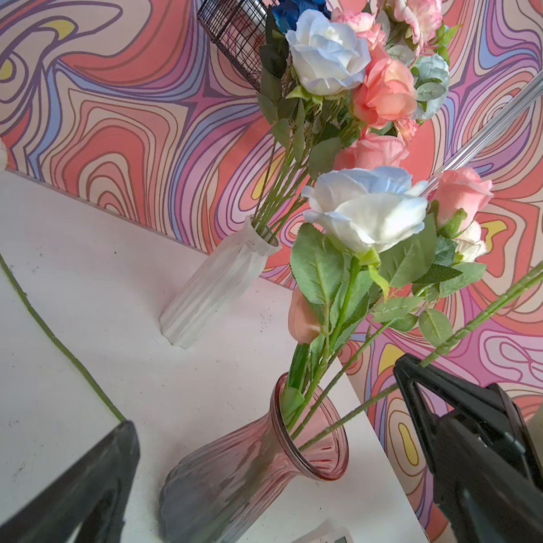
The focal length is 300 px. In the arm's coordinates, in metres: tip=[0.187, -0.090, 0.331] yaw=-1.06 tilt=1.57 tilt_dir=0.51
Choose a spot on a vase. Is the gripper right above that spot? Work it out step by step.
Vase: at (254, 464)
Spot straight below the gripper: below the image
Offset right in the image ≈ 0.122 m
Offset up in the image ≈ 0.125 m
Image right, in the arm's axes = (cos(yaw), sin(yaw)) = (cos(-1.06), sin(-1.06)) = (0.489, -0.872)
Image up, in the arm's axes = (-sin(yaw), cos(yaw)) = (0.872, 0.489)
Move = offset right · image right + offset up · image up = 0.122 · (0.489, -0.872) + 0.125 · (0.872, 0.489) = (0.169, -0.045) m
Goal = tip + move = (0.187, -0.090) + (0.169, -0.045) = (0.356, -0.135) m
Distance to move = √(0.169² + (-0.045)²) = 0.175 m
Lined up (within 0.02 m)? 0.175 ≥ 0.02, so no
